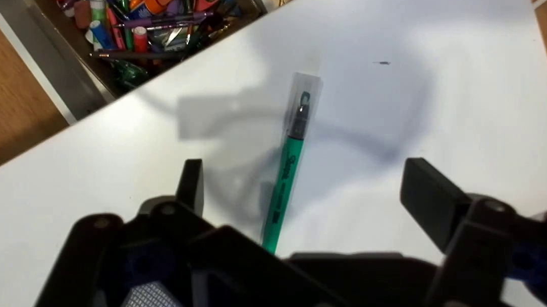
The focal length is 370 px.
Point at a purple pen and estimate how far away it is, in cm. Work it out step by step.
Position in the image: (148, 22)
Opposite edges: (116, 25), (212, 15)
Size in the image = √((212 − 116)² + (25 − 15)²) = 97 px
Real size ≈ 13.5 cm
Distance = focal length × real size / size in the image = 370 × 13.5 / 97 = 51.5 cm
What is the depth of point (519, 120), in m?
0.260
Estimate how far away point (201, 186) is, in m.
0.143
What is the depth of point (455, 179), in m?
0.267
